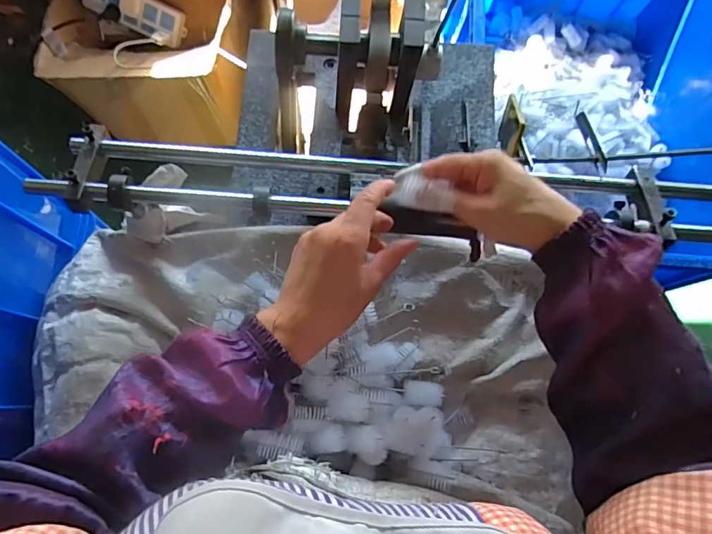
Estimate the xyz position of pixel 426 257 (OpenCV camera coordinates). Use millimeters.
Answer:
(77, -10, 565)

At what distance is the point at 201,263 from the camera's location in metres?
0.544

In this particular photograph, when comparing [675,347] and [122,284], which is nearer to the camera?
[675,347]

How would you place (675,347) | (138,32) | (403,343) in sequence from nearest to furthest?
(675,347) < (403,343) < (138,32)

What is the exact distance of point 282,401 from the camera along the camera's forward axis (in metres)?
0.345

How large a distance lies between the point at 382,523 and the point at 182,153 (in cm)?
41.8

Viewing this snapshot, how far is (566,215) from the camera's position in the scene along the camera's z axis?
1.140 ft

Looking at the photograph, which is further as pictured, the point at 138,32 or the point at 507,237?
the point at 138,32

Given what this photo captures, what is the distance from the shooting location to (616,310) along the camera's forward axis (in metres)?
0.329

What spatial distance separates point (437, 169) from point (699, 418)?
0.237 metres

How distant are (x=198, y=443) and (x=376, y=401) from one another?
0.737 feet

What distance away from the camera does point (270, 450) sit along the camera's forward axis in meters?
0.467

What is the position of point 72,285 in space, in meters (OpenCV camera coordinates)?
(-0.327, 0.022, 0.551)

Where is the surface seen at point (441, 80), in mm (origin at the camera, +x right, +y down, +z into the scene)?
(105, -232, 646)

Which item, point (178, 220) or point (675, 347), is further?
point (178, 220)

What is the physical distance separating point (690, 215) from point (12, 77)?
165.1cm

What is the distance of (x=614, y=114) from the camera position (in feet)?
2.766

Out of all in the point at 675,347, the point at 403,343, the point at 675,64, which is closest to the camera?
the point at 675,347

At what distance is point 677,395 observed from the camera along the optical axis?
320 mm

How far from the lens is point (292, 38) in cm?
51.1

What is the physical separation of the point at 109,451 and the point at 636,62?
1.069 metres

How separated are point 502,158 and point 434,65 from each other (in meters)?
0.257

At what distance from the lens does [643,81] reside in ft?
3.158
